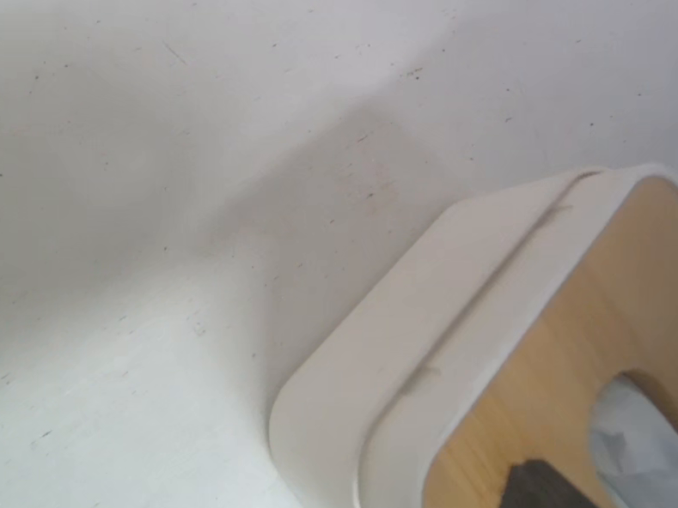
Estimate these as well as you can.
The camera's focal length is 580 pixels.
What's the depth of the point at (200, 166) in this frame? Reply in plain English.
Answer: Close to 19.0 centimeters.
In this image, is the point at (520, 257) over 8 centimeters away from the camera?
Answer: Yes.
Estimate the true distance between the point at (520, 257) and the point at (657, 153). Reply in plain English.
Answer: I'd say 15.3 centimeters.
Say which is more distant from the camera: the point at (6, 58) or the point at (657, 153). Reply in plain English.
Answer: I'd go with the point at (657, 153).
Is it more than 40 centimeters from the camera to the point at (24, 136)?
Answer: No.
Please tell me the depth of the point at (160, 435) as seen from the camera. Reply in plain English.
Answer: It's about 17.9 centimeters away.
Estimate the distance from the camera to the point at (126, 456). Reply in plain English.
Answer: It's about 17.4 centimeters away.
